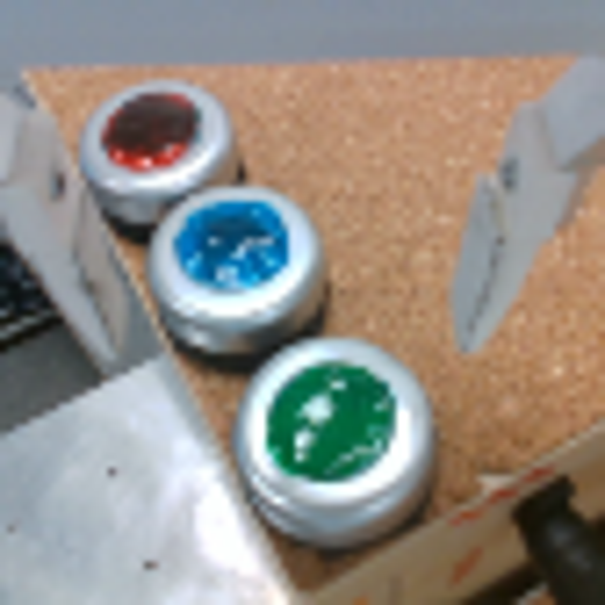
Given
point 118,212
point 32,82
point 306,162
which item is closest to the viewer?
point 118,212

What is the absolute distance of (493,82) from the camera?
0.373m

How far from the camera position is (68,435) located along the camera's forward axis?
768 mm

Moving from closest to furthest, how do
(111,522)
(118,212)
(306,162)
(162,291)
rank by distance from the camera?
(162,291), (118,212), (306,162), (111,522)

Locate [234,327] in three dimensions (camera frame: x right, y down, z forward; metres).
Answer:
(-0.027, 0.009, 0.272)

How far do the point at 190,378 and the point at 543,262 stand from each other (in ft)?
0.498

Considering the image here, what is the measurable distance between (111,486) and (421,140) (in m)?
0.516

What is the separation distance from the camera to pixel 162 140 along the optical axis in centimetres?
31.5

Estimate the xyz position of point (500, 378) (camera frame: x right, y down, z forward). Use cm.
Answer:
(7.2, 2.8, 28.8)

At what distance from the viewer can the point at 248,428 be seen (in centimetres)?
24.7

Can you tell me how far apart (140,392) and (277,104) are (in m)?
0.477

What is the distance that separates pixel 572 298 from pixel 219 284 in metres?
0.141

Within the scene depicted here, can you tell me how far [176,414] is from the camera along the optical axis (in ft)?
2.525

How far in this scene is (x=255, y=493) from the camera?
0.798ft

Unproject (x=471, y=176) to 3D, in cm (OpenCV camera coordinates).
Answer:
(7.3, -5.7, 34.3)

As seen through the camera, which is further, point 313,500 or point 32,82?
point 32,82

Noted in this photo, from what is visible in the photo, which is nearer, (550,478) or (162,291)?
(162,291)

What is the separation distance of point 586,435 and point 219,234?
15.3cm

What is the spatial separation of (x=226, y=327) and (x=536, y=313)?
12.4 cm

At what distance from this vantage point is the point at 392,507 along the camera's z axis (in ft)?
0.779

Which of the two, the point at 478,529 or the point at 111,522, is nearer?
the point at 478,529

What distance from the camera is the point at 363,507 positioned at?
0.234 m

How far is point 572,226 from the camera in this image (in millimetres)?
323
